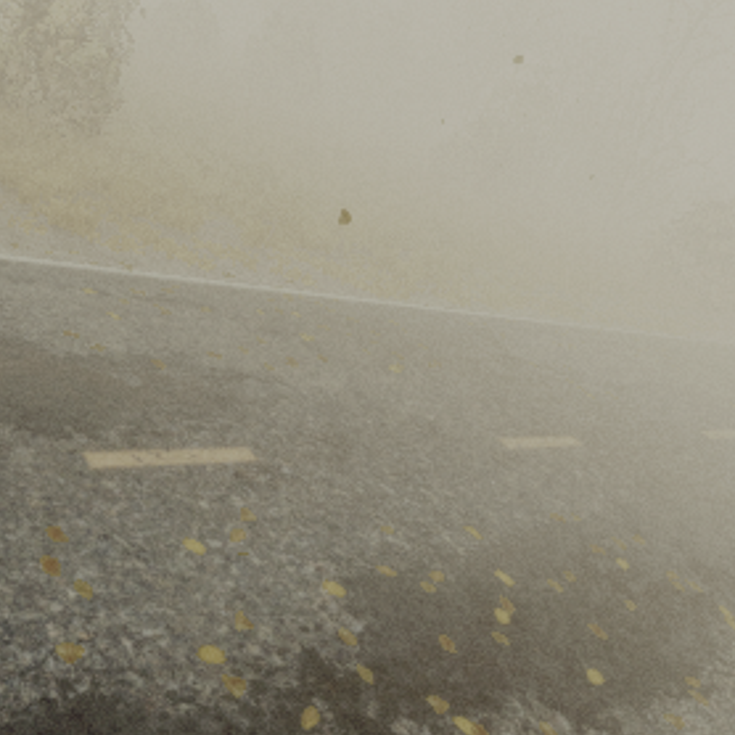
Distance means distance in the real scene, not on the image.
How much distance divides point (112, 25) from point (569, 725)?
1514cm

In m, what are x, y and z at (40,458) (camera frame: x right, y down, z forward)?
(-2.21, 0.60, 5.66)

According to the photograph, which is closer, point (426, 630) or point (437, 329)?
point (426, 630)

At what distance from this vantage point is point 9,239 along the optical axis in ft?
30.7

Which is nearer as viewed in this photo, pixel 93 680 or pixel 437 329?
pixel 93 680

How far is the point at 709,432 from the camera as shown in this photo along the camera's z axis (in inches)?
533

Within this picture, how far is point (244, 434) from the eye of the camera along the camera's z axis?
23.7 feet

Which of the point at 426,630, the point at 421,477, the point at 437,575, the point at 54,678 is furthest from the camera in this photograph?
the point at 421,477

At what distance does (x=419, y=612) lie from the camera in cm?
626

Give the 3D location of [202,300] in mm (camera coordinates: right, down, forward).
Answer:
(-1944, -809, 9741)

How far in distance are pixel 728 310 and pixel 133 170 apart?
68.3 ft

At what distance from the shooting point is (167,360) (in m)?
7.82

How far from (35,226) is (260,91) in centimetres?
2369

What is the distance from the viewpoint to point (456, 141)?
104 feet

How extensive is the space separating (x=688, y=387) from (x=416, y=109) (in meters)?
30.2

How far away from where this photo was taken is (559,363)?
44.9 feet

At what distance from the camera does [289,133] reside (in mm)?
26346

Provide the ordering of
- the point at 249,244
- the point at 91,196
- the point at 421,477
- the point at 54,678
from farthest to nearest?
the point at 249,244 → the point at 91,196 → the point at 421,477 → the point at 54,678

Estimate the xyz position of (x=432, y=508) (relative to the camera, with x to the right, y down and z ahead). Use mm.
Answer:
(484, 1102, 7601)

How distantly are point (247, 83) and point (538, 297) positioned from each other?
1973 cm

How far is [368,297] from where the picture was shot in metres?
13.4

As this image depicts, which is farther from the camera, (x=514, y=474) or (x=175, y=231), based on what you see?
(x=175, y=231)

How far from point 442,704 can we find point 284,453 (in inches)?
92.8
